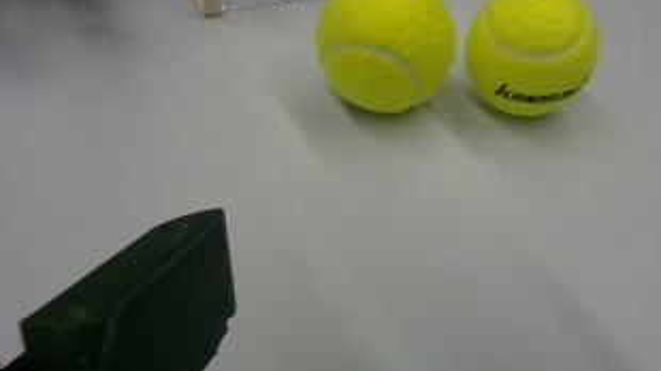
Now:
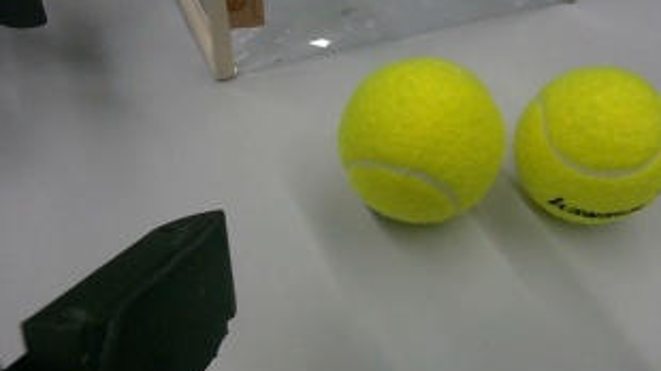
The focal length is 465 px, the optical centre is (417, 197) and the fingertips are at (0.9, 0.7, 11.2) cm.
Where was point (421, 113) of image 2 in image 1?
[385, 0]
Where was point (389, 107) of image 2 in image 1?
out of view
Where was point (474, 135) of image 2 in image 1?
[429, 20]
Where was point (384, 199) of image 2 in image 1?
[357, 78]
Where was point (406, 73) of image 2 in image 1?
out of view
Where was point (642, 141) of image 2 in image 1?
[566, 28]
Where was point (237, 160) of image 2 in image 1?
[227, 76]
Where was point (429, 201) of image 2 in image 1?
[394, 77]
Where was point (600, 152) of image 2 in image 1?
[532, 37]
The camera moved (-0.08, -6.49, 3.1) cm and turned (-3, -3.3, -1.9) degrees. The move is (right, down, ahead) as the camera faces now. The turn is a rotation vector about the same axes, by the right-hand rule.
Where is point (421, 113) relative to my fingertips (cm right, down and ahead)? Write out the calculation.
Match in image 1: (385, 0)
Lens distortion: small
With the camera's turn undone = (385, 0) rotated by (3, 3.3, 1.9) degrees = (418, -30)
Parallax in y = -30 - 113 = -143 px
Pixels from centre = -30 - 197 = -227 px
Depth = (focal length * move down - pixels from centre * move ahead) / parallax = (465 * (-6.49) - (-227) * 3.1) / (-143) = (-3017.85 - (-703.7)) / (-143) = -2314.15 / (-143) = 16.2 cm
Right of the camera = (x - centre x) * depth / focal length = (421 - 417) * 16.2 / 465 = 0.1 cm
Down from the camera = (y - centre y) * depth / focal length = (113 - 197) * 16.2 / 465 = -2.9 cm
Offset = (right, down, depth) - fingertips = (0.1, -2.9, 16.2) - (0.9, 0.7, 11.2) = (-0.8, -3.6, 5.0) cm
If I closed now, would that point be between the fingertips? no
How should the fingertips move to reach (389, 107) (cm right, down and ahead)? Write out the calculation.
Match in image 1: out of view, so can't triangulate
Depth by eye ≈ 16.3 cm
Right of the camera = (x - centre x) * depth / focal length = (389 - 417) * 16.3 / 465 = -1.0 cm
Down from the camera = (y - centre y) * depth / focal length = (107 - 197) * 16.3 / 465 = -3.2 cm
Offset = (right, down, depth) - fingertips = (-1.0, -3.2, 16.3) - (0.9, 0.7, 11.2) = (-1.9, -3.9, 5.1) cm
If I closed now, would that point be between the fingertips? no
